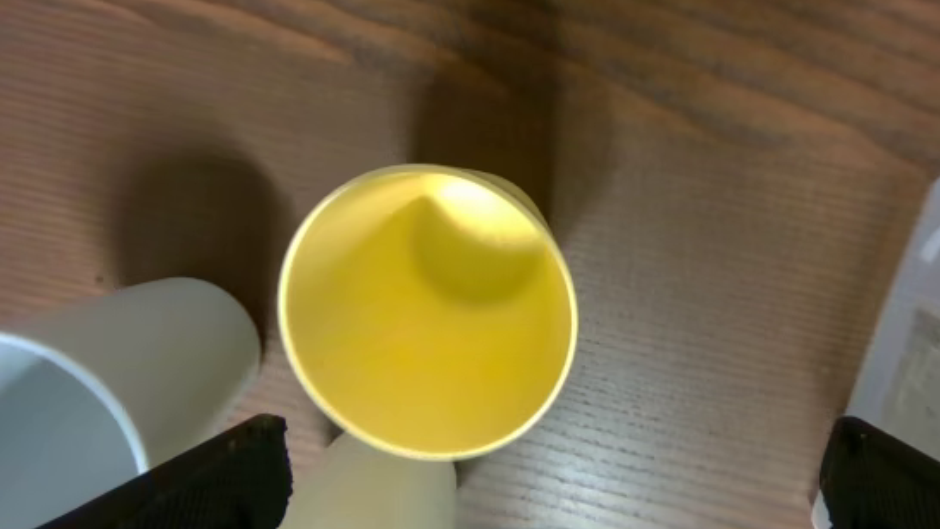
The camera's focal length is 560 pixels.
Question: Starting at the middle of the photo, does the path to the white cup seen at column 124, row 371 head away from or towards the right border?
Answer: away from

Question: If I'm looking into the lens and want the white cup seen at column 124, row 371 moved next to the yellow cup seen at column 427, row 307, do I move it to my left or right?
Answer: left

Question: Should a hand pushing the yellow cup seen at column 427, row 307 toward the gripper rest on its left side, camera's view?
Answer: yes

